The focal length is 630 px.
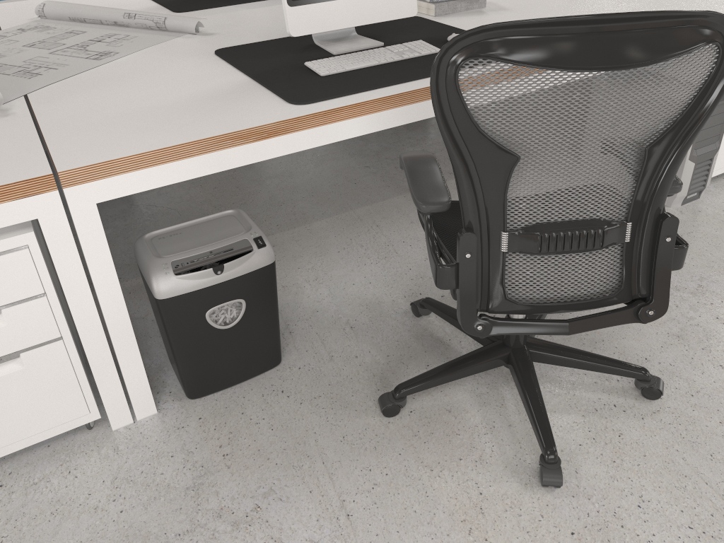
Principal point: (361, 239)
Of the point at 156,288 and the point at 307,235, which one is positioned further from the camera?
the point at 307,235

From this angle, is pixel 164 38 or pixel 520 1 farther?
pixel 520 1

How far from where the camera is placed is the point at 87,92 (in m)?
1.82

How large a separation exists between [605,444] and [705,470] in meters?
0.23

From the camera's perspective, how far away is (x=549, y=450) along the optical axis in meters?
1.52

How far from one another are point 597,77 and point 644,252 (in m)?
0.44

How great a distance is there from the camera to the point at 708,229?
98.9 inches

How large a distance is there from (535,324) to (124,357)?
1.05 meters

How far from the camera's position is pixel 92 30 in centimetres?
250

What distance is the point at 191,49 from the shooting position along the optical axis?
2.20 m

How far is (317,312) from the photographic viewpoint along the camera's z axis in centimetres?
214

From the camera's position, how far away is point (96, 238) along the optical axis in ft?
4.80

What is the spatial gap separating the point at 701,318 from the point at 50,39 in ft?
8.36

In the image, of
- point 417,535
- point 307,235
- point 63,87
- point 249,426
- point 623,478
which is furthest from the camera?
point 307,235

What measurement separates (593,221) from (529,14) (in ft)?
4.73

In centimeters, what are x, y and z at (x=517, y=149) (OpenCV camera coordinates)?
(31, -18, 123)

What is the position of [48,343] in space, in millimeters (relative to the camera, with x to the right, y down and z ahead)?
(-761, 251, 1519)

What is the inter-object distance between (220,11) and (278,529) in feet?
7.03

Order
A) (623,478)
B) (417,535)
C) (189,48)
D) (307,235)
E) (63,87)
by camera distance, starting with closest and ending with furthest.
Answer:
(417,535) → (623,478) → (63,87) → (189,48) → (307,235)

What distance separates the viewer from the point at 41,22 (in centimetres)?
267

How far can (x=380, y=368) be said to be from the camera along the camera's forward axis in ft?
6.24

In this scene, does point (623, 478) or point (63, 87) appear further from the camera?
point (63, 87)

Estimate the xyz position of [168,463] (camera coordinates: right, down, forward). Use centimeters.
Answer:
(-50, 58, 163)
